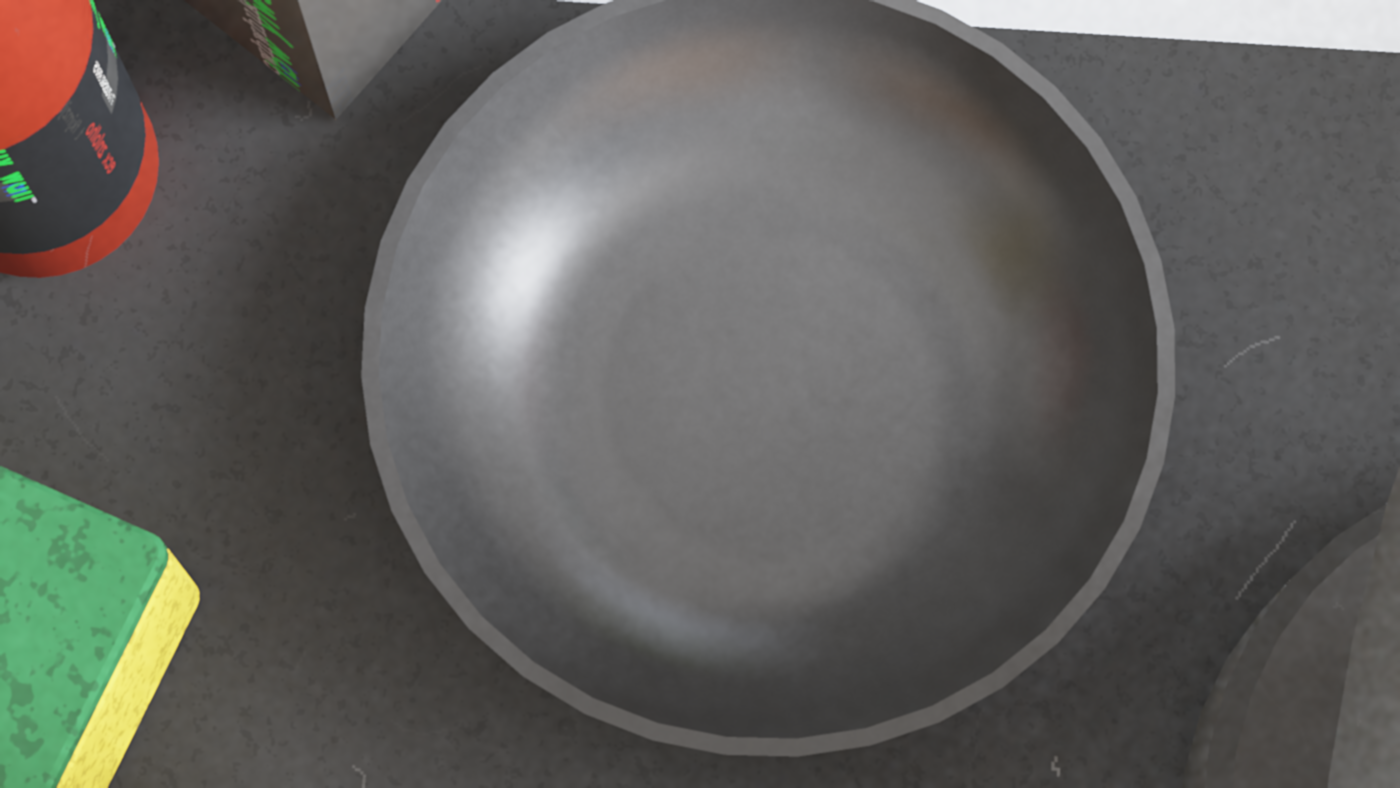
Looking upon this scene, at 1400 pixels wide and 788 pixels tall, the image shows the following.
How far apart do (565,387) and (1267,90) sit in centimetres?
14.3

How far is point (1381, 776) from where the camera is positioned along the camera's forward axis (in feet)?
1.430

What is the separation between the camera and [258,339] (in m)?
0.584

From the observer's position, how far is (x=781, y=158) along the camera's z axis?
587mm

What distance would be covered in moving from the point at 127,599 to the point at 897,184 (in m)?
0.159

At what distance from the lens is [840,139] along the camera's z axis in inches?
23.04

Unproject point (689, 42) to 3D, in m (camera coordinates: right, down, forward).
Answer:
(-0.002, -0.064, 0.577)

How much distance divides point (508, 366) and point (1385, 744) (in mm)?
195

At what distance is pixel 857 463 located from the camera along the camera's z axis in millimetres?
575

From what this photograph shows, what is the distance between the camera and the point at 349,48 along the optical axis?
0.574 metres

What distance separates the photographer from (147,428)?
0.580 m

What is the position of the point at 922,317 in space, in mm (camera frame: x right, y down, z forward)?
(41, -14, 582)

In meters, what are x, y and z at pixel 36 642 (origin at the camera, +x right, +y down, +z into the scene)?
(-0.110, 0.041, 0.529)

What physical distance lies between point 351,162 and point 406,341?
1.92 inches

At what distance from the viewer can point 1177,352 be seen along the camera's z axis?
0.584 metres

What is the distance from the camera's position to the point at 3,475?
1.757 feet

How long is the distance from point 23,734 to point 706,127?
16.5cm

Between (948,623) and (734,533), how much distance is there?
0.042 m
